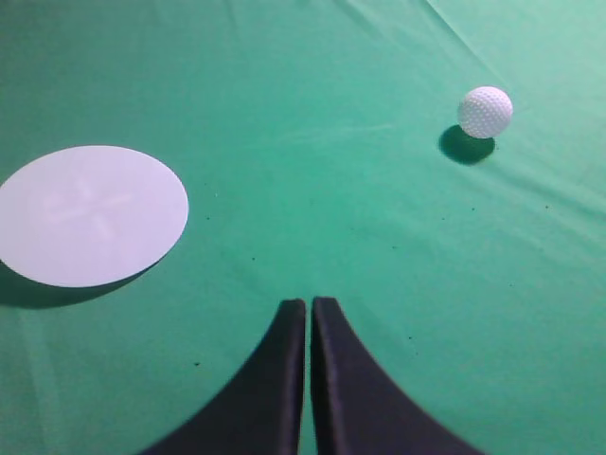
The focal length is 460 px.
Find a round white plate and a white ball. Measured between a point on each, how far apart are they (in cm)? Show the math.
Round white plate: at (93, 213), depth ≈ 30.2 cm
White ball: at (487, 108), depth ≈ 35.0 cm
Gap across the image ≈ 28.4 cm
Depth gap = 35.0 − 30.2 = 4.8 cm
Distance = √(gap across the image² + depth gap²) = √(28.4² + 4.8²) = 28.8 cm
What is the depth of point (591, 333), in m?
0.269
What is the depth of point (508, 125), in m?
0.392
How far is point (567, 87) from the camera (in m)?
0.433
